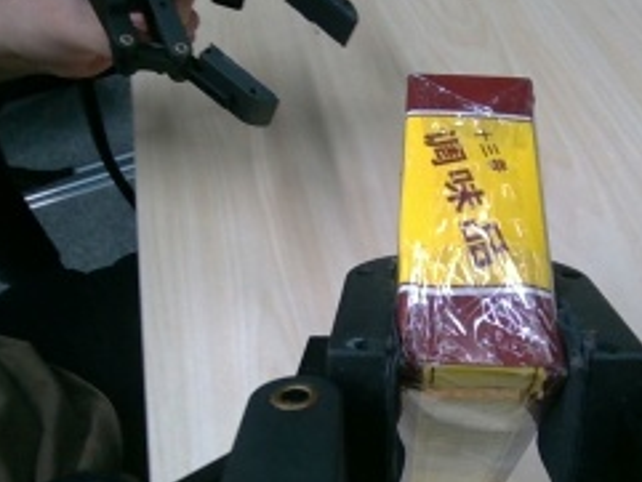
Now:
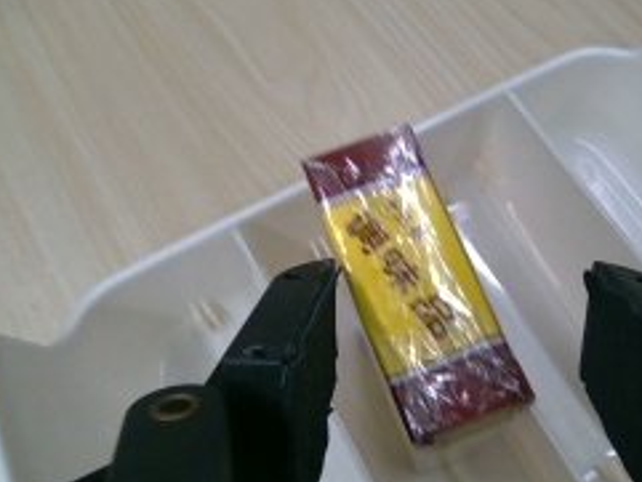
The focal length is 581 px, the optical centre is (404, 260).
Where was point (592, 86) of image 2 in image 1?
out of view
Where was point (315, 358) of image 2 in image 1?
on the gripper
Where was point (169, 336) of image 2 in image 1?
out of view
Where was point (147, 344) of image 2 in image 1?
out of view
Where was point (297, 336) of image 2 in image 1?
on the gripper
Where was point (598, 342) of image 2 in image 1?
on the gripper
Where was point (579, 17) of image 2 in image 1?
out of view
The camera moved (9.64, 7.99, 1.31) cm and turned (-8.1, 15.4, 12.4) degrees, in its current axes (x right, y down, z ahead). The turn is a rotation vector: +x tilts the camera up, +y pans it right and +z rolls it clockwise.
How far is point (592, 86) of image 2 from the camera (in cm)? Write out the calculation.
Match in image 1: out of view, so can't triangulate
Estimated depth ≈ 23.1 cm
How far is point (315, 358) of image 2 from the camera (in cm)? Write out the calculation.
Match in image 1: it moves with the camera, so can't triangulate
Estimated depth ≈ 8.1 cm
